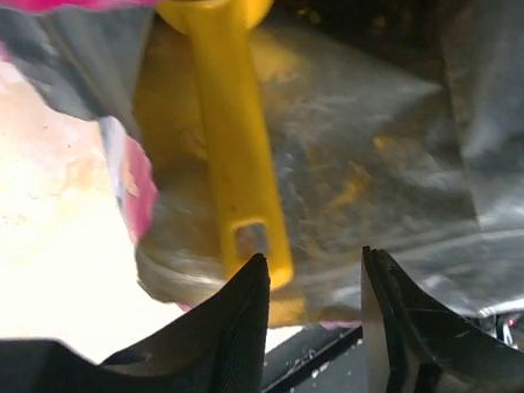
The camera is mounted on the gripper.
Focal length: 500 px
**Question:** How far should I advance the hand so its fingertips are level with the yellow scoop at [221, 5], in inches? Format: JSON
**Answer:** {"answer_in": 3.9}

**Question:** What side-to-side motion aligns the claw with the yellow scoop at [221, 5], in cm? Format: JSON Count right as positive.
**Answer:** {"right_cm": -3.8}

